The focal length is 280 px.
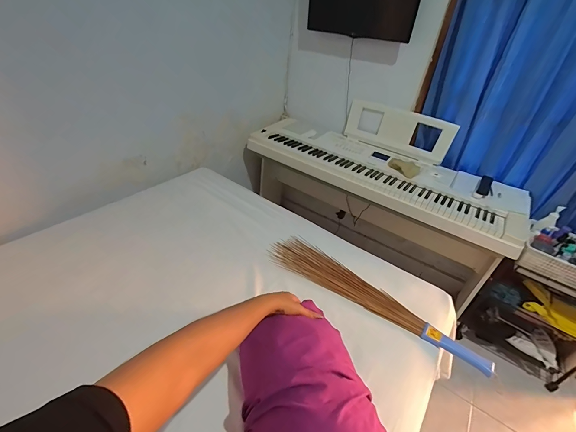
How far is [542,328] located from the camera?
136.9cm

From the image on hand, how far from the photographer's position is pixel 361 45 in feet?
4.91

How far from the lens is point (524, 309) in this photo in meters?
1.28

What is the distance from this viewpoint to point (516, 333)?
140.9 centimetres

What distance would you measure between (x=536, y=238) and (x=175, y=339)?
1.50 metres

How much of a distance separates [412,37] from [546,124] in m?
0.70

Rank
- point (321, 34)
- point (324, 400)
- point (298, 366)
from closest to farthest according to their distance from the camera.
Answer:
point (324, 400)
point (298, 366)
point (321, 34)

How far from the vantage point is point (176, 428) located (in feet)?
1.75

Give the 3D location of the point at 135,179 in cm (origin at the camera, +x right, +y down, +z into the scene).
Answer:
(-68.0, -16.2, 126.8)

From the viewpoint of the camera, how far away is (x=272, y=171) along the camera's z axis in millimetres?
1878

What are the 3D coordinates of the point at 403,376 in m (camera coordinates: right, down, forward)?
(0.272, 0.377, 0.667)

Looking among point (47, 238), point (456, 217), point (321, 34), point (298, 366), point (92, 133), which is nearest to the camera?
point (298, 366)

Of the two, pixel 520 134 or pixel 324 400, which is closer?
pixel 324 400

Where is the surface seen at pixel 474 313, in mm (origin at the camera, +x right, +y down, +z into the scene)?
(981, 511, 1492)

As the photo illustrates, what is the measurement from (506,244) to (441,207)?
0.868 ft

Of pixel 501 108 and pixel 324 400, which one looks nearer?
pixel 324 400

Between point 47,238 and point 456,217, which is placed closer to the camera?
point 47,238

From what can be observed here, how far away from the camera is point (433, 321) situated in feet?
2.68

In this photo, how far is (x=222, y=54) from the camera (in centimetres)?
137.3

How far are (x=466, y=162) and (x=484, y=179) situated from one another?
0.569 feet

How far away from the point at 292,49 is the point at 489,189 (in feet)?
4.36

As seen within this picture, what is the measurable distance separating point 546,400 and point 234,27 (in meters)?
2.32

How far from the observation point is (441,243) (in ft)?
4.87
